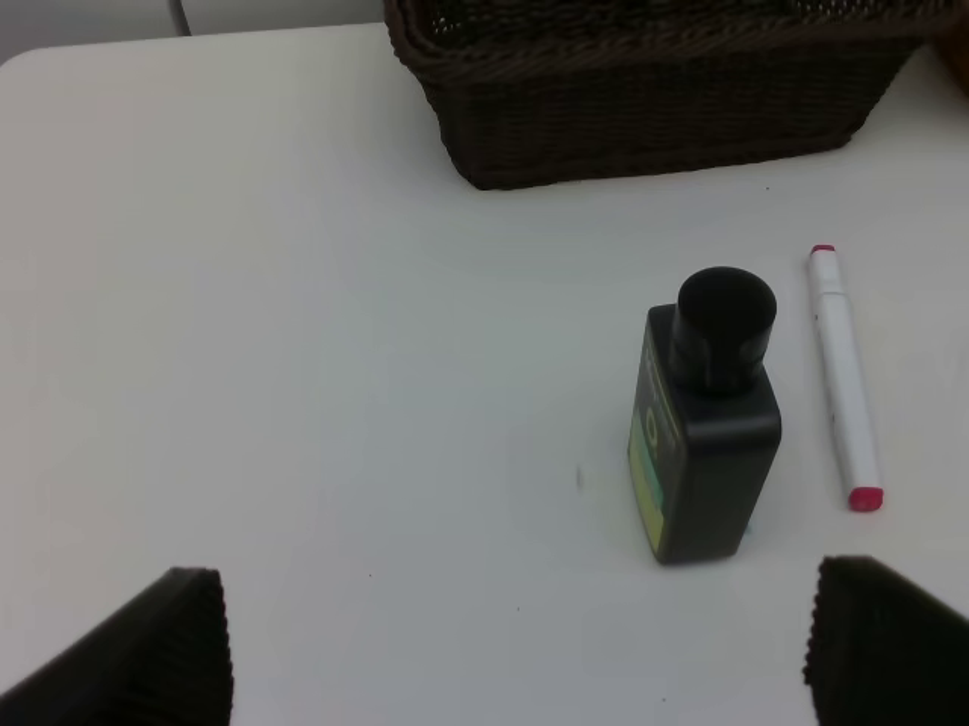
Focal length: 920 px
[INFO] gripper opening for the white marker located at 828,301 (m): 0.017
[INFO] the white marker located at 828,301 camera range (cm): 47.9
